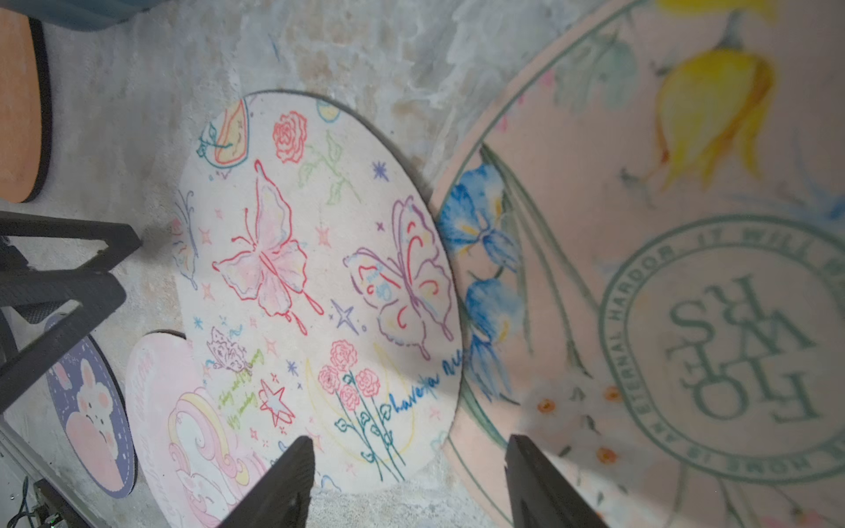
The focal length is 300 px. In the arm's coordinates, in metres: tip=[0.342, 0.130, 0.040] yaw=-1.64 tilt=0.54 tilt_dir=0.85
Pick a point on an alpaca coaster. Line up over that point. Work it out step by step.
Alpaca coaster: pixel (80, 380)
Going straight down, the gripper lands at: (442, 401)
Gap right in the picture ≈ -0.378 m
Gap up in the picture ≈ -0.078 m (measured parallel to the ground, though from here the point appears above the landing spot)
Picture right, in the arm's axes = (cos(yaw), sin(yaw)) = (cos(-1.64), sin(-1.64)) = (-0.069, -0.998)
Picture up, in the arm's axes = (-sin(yaw), cos(yaw)) = (0.998, -0.069)
Move = gap right × picture right + gap up × picture up = -0.378 × (-0.069, -0.998) + (-0.078) × (0.998, -0.069) = (-0.052, 0.383) m
Goal = tip + move = (0.342, 0.130) + (-0.052, 0.383) = (0.290, 0.513) m
Length of the move = √((-0.052)² + 0.383²) = 0.387 m
Already lined up (within 0.02 m)? 0.387 ≥ 0.02, so no
